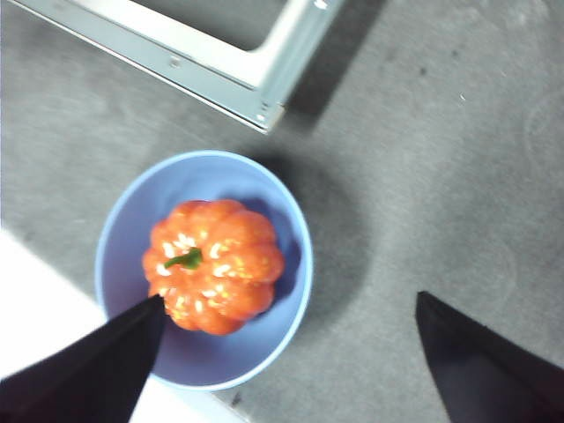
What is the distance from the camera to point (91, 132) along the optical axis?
0.329 metres

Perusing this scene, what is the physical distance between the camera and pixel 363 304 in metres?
0.251

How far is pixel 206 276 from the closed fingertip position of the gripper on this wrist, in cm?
10.9

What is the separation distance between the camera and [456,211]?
242 mm

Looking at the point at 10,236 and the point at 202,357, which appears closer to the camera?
the point at 202,357

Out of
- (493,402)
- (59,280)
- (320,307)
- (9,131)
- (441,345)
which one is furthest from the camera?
(9,131)

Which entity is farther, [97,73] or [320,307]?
[97,73]

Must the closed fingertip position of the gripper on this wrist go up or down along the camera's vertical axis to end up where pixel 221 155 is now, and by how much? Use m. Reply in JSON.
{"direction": "up", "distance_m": 0.062}

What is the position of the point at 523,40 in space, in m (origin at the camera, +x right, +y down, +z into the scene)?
(0.144, -0.104, 0.244)

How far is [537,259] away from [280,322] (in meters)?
0.151

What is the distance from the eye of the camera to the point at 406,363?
0.240m

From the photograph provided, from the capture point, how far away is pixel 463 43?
0.832ft

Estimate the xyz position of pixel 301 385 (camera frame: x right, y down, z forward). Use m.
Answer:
(0.008, 0.112, 0.255)

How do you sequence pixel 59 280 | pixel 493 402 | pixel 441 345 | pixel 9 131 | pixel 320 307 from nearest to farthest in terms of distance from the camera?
pixel 493 402
pixel 441 345
pixel 320 307
pixel 59 280
pixel 9 131

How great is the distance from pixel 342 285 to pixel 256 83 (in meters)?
0.139

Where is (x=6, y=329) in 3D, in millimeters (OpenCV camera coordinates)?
(-232, 98, 326)

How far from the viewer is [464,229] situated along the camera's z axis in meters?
0.239

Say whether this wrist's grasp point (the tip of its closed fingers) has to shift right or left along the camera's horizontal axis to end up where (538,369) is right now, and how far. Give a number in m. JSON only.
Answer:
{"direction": "right", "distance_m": 0.047}

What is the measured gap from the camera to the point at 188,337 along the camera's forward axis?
0.258 metres

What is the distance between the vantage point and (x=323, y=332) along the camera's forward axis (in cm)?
25.5

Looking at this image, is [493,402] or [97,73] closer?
[493,402]

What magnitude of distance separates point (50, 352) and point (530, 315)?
1.106 feet

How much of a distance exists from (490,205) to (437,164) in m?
0.039

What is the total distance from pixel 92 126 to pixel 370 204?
0.235m

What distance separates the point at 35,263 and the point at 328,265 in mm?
242

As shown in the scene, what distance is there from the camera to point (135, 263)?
0.261m

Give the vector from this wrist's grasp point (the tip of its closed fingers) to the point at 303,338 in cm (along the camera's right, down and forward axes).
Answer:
(0.8, 5.4, 13.5)
